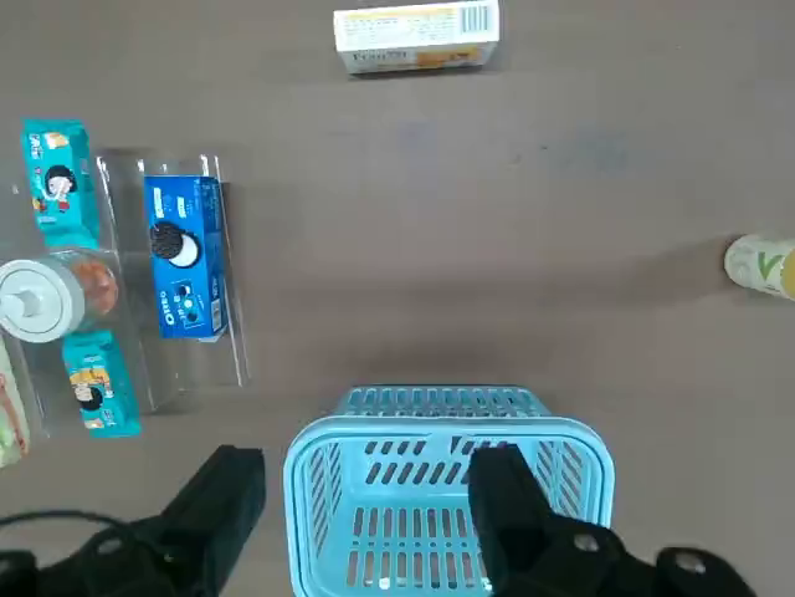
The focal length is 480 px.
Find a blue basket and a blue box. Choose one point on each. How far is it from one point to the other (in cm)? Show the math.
Blue basket: pixel (446, 401), depth ≈ 57.8 cm
Blue box: pixel (180, 256), depth ≈ 51.5 cm
Offset in the image plane ≈ 33.6 cm
Depth offset = 57.8 - 51.5 = 6.3 cm
Straight-line distance = √(offset in the image plane² + depth offset²) = √(33.6² + 6.3²) = 34.2 cm
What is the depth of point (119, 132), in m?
0.568
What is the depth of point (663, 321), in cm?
60.5
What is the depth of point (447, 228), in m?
0.586
